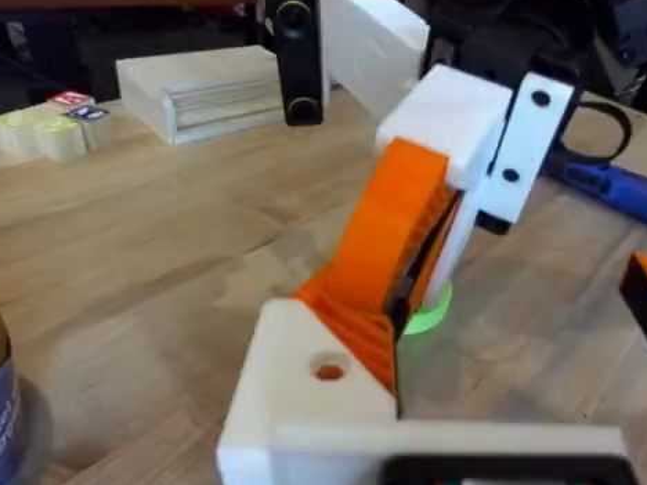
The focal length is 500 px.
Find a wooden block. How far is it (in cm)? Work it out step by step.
Location: (58, 134)
Edges: (54, 118), (65, 161)
Size in the image = √((65 − 54)² + (161 − 118)²) = 44 px
Physical size ≈ 4.1 cm
Distance = focal length × physical size ÷ size in the image = 500 × 4.1 ÷ 44 = 46.6 cm
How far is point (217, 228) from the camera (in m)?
0.436
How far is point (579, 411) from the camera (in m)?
0.346
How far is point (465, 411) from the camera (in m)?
0.331
